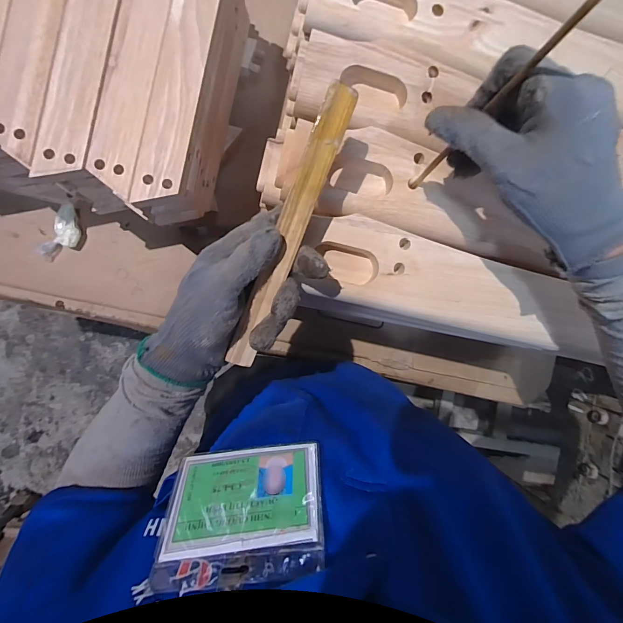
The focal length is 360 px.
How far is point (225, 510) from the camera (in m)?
0.23
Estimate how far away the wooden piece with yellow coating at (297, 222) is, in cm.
26.5
